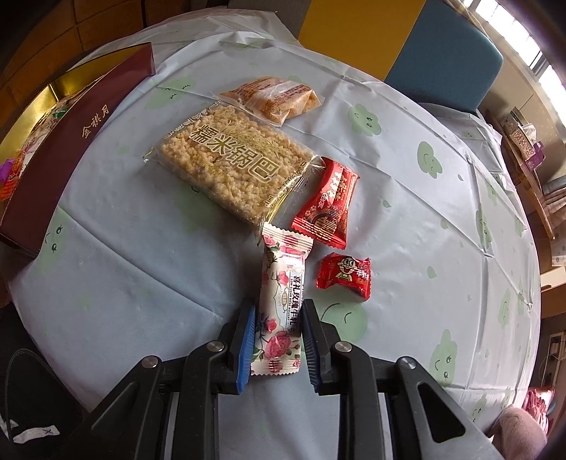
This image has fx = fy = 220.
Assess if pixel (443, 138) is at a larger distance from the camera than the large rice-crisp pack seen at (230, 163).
yes
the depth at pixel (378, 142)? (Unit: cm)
19.8 cm
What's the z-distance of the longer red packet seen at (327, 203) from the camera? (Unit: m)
0.139 m
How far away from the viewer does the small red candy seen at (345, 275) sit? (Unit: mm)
126 mm
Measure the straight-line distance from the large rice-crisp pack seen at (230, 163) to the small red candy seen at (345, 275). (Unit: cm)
10.1 cm
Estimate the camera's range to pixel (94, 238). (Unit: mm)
116 mm
